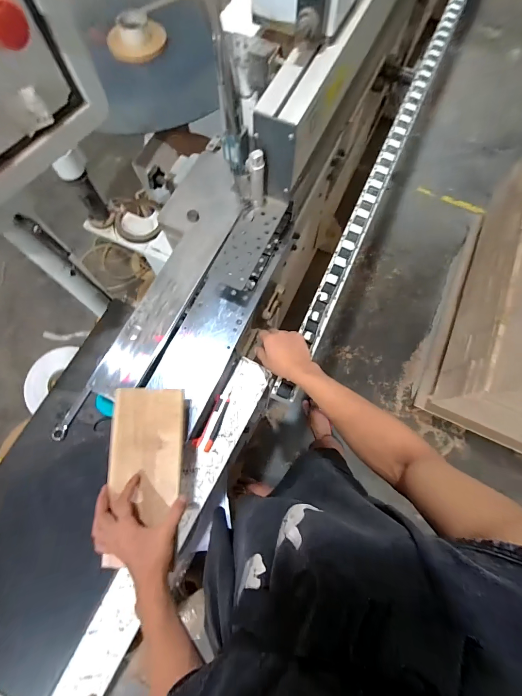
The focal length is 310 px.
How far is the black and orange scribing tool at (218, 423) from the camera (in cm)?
69.1
